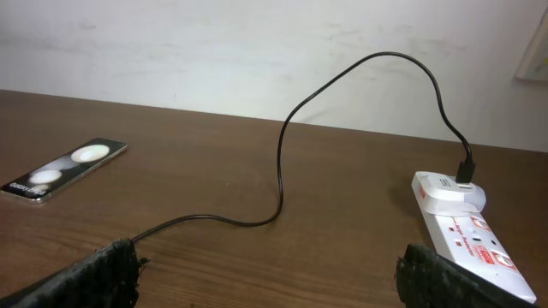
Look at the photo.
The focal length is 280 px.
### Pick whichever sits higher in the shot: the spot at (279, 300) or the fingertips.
the fingertips

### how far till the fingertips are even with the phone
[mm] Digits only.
260

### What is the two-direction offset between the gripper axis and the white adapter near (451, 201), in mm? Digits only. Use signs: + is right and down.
(210, 115)

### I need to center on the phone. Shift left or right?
left

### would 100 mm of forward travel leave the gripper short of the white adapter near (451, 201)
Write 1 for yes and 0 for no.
1

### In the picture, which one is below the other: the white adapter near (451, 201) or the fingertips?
the fingertips

